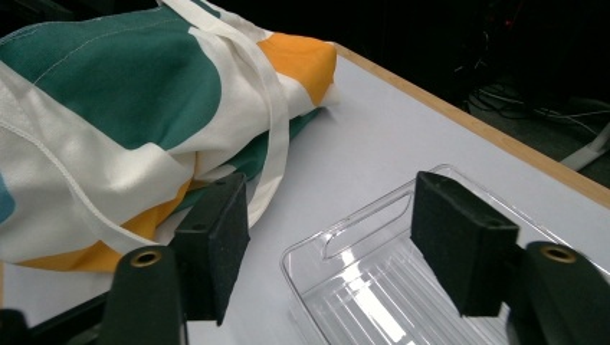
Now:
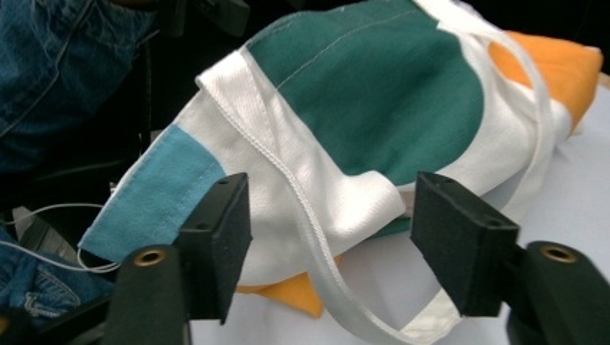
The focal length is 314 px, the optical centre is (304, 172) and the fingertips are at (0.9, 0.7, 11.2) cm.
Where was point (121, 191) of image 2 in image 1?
out of view
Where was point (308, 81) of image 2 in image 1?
[64, 76]
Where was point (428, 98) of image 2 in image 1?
[183, 83]
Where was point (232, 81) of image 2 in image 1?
out of view
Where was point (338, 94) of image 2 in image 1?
[99, 85]
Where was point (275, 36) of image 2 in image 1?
[20, 41]
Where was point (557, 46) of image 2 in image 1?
[306, 42]
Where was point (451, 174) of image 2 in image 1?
[205, 135]
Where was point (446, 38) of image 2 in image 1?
[186, 38]
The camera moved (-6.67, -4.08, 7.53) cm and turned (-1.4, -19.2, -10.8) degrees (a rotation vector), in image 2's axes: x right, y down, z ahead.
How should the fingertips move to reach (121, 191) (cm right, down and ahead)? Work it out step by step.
Match in image 1: out of view, so can't triangulate
Depth by eye ≈ 14.0 cm
Right of the camera = (x − centre x) × depth ÷ focal length = (121 − 304) × 14.0 ÷ 314 = -8.2 cm
Down from the camera = (y − centre y) × depth ÷ focal length = (191 − 172) × 14.0 ÷ 314 = 0.8 cm
Offset = (right, down, depth) − fingertips = (-8.2, 0.8, 14.0) − (0.9, 0.7, 11.2) = (-9.1, 0.1, 2.8) cm
Would closing now pinch that exact spot? no
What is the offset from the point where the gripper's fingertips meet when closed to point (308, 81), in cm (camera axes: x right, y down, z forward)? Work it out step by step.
Match in image 1: (64, 76)
Lens distortion: small
With the camera's turn undone = (64, 76) rotated by (1.4, 19.2, 10.8) degrees = (217, 55)
Parallax in x = 217 − 308 = -91 px
Pixels from centre = 217 − 304 = -87 px
Depth = (focal length × move right − pixels from centre × move ahead) ÷ parallax = (314 × (-6.67) − (-87) × 7.53) ÷ (-91) = (-2094.38 − (-655.11)) ÷ (-91) = -1439.27 ÷ (-91) = 15.8 cm
Right of the camera = (x − centre x) × depth ÷ focal length = (308 − 304) × 15.8 ÷ 314 = 0.2 cm
Down from the camera = (y − centre y) × depth ÷ focal length = (81 − 172) × 15.8 ÷ 314 = -4.6 cm
Offset = (right, down, depth) − fingertips = (0.2, -4.6, 15.8) − (0.9, 0.7, 11.2) = (-0.7, -5.3, 4.6) cm
Would closing now pinch that exact spot? no
